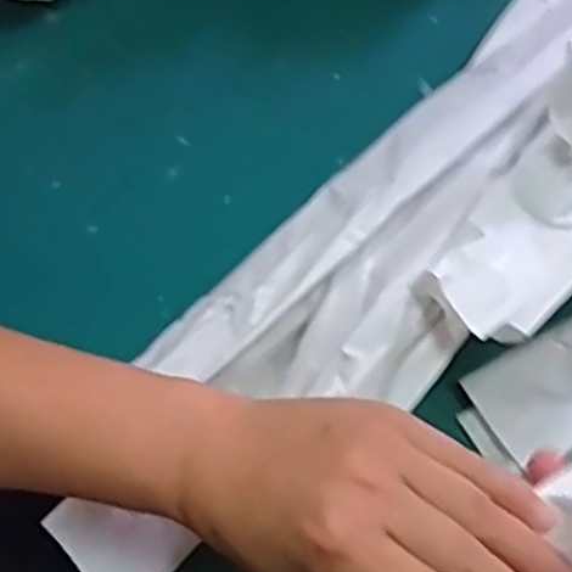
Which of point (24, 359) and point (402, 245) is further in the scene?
point (402, 245)

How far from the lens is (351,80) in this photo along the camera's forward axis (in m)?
0.49

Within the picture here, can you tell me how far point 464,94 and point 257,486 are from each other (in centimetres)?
23.4

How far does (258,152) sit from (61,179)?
107 mm

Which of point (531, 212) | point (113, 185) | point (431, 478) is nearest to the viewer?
point (431, 478)

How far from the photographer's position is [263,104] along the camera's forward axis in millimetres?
481

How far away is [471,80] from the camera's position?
1.455 ft

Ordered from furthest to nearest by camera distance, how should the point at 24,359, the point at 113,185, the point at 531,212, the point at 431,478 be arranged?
1. the point at 113,185
2. the point at 531,212
3. the point at 24,359
4. the point at 431,478

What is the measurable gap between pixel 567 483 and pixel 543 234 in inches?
4.35

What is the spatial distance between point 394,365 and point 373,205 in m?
0.08

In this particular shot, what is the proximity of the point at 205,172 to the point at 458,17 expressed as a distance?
0.18 m

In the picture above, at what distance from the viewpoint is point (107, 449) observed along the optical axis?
321 millimetres

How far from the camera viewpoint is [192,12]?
50.5 cm

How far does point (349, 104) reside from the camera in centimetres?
48.5

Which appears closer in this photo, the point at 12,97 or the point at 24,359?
the point at 24,359

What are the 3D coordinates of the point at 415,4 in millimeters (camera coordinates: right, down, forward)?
(75, -164, 511)

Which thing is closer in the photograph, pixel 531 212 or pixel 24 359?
pixel 24 359

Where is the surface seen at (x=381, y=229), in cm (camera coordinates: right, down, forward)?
(4.4, -2.6, 40.8)

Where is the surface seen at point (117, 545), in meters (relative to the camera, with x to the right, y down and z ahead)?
(-0.076, 0.117, 0.399)

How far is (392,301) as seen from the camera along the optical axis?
1.260ft

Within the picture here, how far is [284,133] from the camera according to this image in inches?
18.68

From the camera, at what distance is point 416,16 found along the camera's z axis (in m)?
0.51

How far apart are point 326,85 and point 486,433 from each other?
8.15 inches
